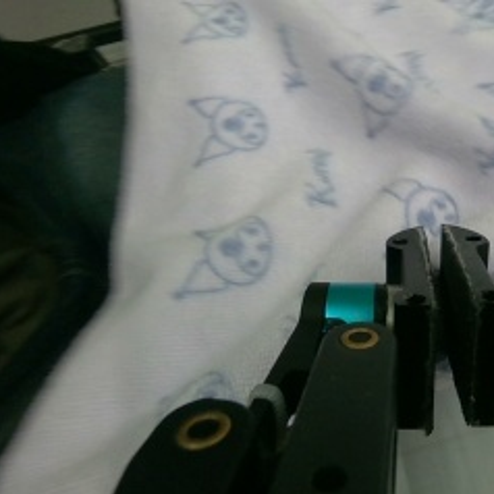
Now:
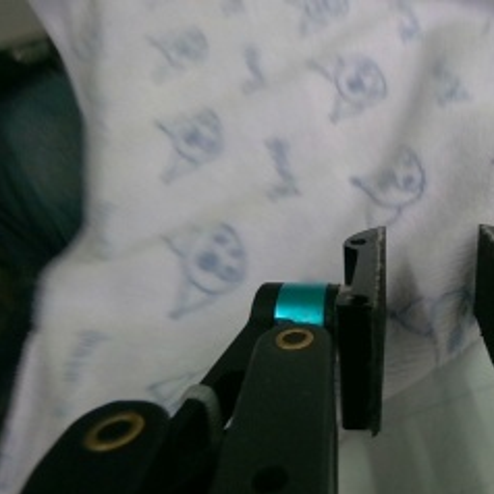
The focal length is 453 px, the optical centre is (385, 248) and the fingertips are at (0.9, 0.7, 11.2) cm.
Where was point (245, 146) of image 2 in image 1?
[287, 143]
